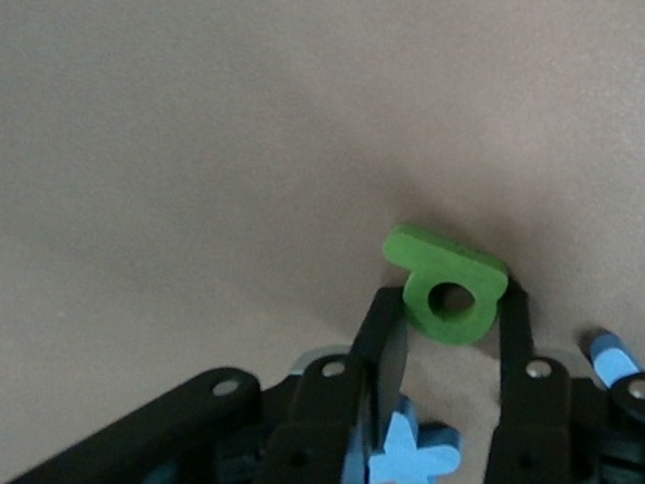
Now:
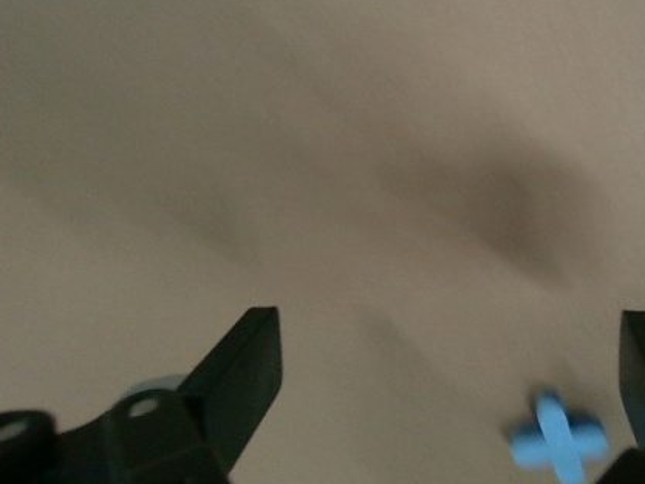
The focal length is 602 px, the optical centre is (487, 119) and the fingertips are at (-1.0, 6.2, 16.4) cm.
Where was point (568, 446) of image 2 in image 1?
[411, 456]
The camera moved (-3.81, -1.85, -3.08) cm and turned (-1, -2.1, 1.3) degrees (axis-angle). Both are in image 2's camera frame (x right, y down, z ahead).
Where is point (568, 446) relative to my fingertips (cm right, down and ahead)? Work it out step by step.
Match in image 1: (411, 456)
Lens distortion: small
Corrected for the turn = (411, 456) rotated by (1, 2.1, -1.3) degrees = (441, 442)
Disparity in x = 441 - 568 = -127 px
Pixels from centre = 441 - 487 = -46 px
Depth = (focal length × move right - pixels from centre × move ahead) / disparity = (602 × (-3.81) - (-46) × (-3.08)) / (-127) = (-2293.62 - 141.68) / (-127) = -2435.3 / (-127) = 19.2 cm
Right of the camera = (x - centre x) × depth / focal length = (568 - 487) × 19.2 / 602 = 2.6 cm
Down from the camera = (y - centre y) × depth / focal length = (446 - 119) × 19.2 / 602 = 10.4 cm
Offset = (right, down, depth) - fingertips = (2.6, 10.4, 19.2) - (-1.0, 6.2, 16.4) = (3.6, 4.2, 2.8) cm
Between the fingers? no
